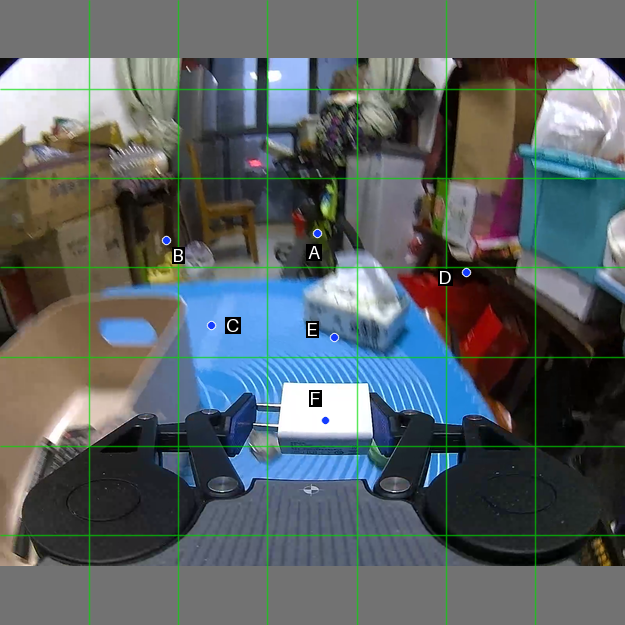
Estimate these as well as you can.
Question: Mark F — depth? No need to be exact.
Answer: 121 mm

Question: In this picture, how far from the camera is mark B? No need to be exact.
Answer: 1566 mm

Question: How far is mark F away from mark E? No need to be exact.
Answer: 295 mm

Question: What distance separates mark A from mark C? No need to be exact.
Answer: 649 mm

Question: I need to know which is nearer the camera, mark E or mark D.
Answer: mark E

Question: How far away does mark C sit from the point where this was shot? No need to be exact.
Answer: 438 mm

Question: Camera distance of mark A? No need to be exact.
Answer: 969 mm

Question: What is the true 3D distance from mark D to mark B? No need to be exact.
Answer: 1627 mm

